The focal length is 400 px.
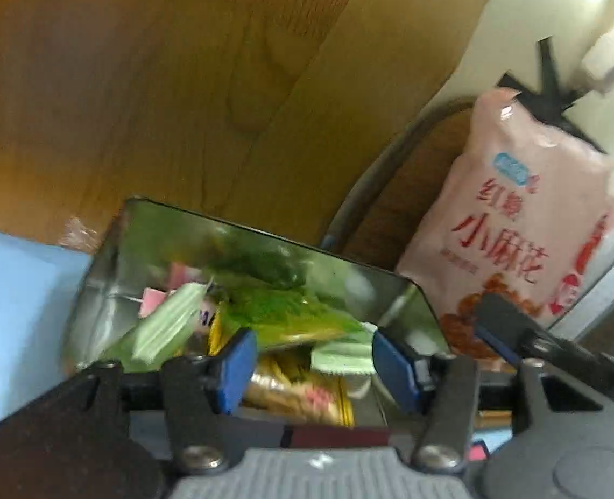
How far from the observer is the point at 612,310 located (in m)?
0.470

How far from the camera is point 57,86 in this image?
0.670 feet

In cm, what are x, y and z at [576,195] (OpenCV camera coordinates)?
(22.5, -4.5, 28.0)

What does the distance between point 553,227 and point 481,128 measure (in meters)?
0.109

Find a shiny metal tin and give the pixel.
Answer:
[139, 261]

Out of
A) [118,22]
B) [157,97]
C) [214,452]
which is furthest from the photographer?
[157,97]

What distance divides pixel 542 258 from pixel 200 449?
31.8cm

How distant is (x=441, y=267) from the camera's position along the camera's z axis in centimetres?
29.8

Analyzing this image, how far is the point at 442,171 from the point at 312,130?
0.114 metres

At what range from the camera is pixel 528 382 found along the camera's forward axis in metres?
0.078

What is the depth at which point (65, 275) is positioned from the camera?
23.7 centimetres

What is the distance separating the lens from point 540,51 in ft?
0.882

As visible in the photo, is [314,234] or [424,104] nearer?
[424,104]

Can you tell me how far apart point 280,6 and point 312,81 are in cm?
5.4

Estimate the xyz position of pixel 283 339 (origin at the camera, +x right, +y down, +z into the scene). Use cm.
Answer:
(-1.1, 4.2, 18.5)

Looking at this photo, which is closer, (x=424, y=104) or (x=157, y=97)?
(x=157, y=97)

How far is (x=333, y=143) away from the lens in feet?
0.919

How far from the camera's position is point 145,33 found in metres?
0.197
